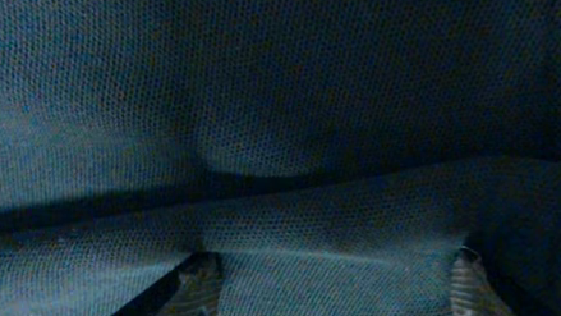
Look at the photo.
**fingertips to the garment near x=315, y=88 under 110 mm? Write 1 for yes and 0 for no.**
1

